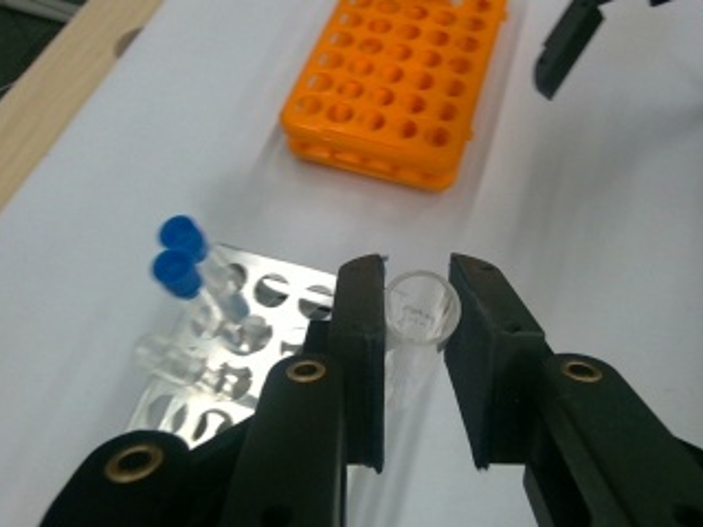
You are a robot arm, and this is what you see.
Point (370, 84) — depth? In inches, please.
12.9 in

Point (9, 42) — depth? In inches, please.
56.8 in

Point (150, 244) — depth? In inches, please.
13.4 in

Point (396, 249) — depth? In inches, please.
12.9 in

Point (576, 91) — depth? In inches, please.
14.9 in

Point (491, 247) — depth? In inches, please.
12.8 in

